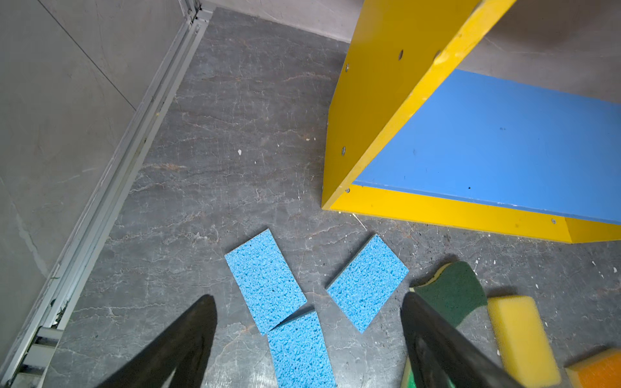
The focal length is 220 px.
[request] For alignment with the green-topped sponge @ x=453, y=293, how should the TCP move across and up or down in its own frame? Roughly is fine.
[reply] right: 0.23 m / down: 0.21 m
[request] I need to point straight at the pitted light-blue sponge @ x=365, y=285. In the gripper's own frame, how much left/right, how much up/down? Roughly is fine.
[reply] right: 0.09 m / down: 0.20 m
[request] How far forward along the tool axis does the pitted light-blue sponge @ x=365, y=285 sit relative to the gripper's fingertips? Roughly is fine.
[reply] 0.18 m
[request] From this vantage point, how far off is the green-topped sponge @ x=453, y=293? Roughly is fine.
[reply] 0.35 m
